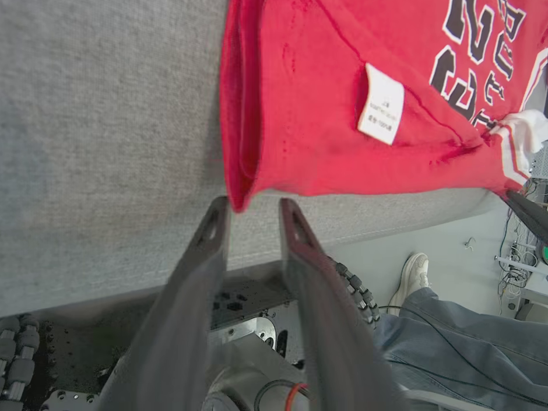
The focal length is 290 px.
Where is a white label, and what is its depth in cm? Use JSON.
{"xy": [380, 112], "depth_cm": 13.3}
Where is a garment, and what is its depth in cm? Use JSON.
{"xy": [541, 359], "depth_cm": 56.1}
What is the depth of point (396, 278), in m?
0.94
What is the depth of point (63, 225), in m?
0.09
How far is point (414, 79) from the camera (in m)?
0.15
